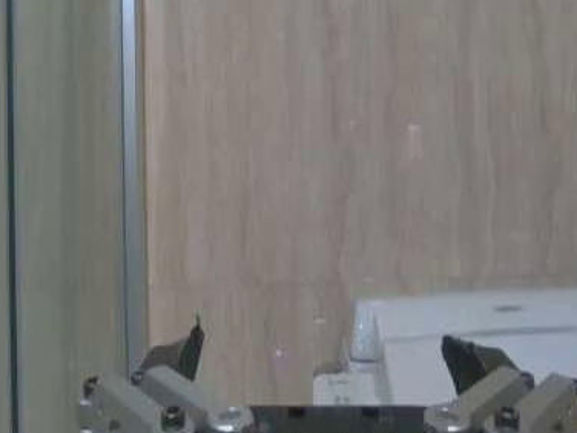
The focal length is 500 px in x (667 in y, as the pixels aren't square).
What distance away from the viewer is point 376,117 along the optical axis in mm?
941

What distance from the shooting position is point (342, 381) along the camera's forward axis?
684 millimetres

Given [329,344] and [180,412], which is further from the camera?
[329,344]

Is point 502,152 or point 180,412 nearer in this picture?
point 180,412

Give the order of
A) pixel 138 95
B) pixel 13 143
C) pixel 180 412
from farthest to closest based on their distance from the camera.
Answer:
1. pixel 138 95
2. pixel 13 143
3. pixel 180 412

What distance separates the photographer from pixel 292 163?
934 millimetres

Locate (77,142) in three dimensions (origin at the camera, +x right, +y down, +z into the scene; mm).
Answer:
(-305, -81, 724)

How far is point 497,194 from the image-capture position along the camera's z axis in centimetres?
93.6

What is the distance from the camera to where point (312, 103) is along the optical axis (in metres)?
0.937

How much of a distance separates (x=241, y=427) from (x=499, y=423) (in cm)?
7.1

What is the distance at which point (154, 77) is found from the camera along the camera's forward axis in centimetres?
92.5

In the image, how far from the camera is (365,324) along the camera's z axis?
2.545ft

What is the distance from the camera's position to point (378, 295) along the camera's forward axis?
36.81 inches

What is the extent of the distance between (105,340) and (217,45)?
1.430ft

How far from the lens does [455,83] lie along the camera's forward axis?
3.090 feet

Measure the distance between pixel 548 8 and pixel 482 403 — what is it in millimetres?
980

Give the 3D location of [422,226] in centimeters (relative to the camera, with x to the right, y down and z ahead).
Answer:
(25.1, 1.4, 93.7)

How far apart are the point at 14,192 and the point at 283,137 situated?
0.499m

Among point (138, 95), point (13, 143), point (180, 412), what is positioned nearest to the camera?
point (180, 412)

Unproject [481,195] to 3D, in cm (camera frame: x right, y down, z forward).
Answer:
(36.4, -3.0, 93.7)

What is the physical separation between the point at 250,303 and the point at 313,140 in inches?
10.02

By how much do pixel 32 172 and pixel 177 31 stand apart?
426mm

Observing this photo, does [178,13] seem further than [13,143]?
Yes
